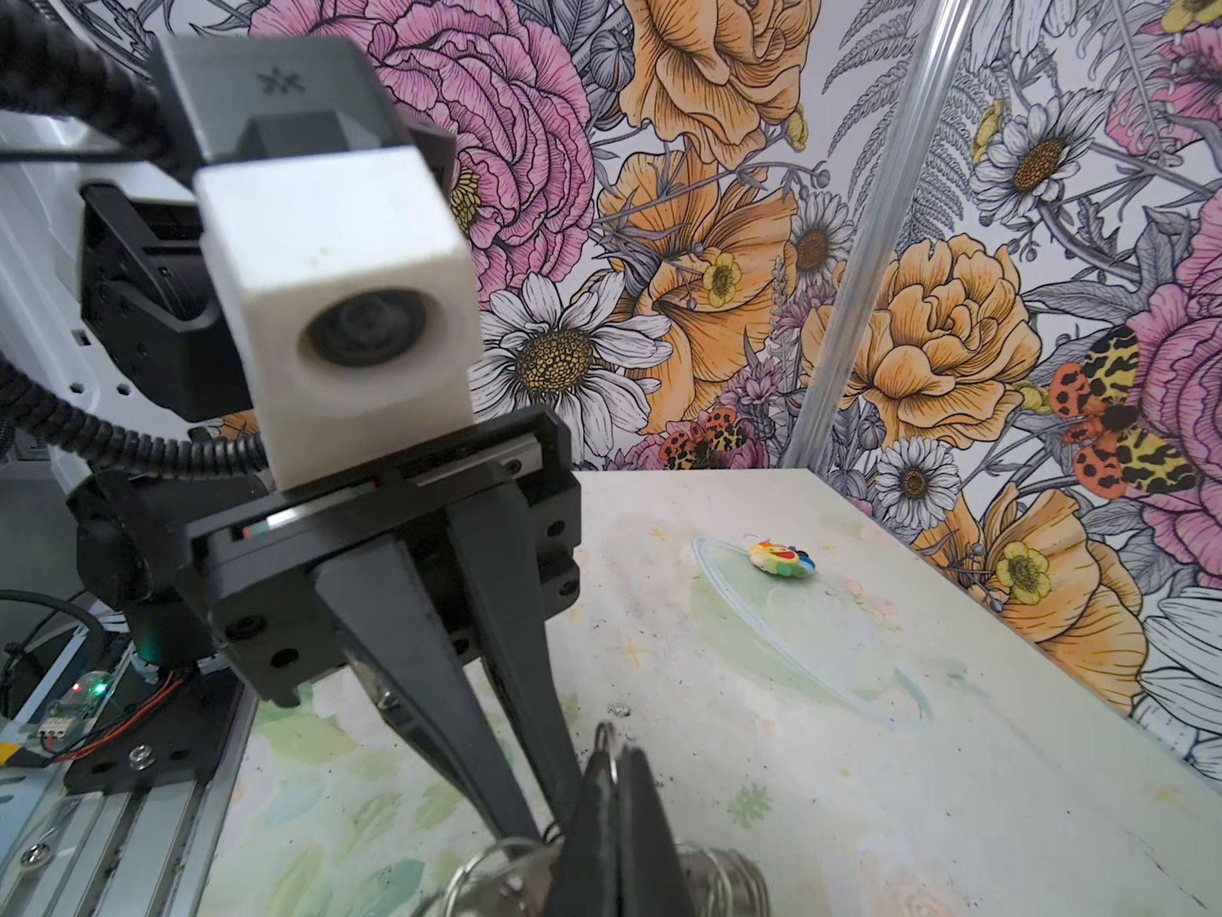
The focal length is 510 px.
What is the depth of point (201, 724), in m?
0.320
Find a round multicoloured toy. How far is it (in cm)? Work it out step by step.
Pixel: (776, 558)
Endpoints: (749, 554), (815, 566)
Apparent span = sqrt((815 - 749)**2 + (566 - 554)**2) = 67 px
Physical span ~ 7.3 cm
Distance from the camera = focal length * physical span / apparent span = 510 * 7.3 / 67 = 55.6 cm
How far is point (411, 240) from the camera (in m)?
0.070
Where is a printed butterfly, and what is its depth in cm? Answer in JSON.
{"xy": [1127, 456], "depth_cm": 49.6}
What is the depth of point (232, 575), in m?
0.112
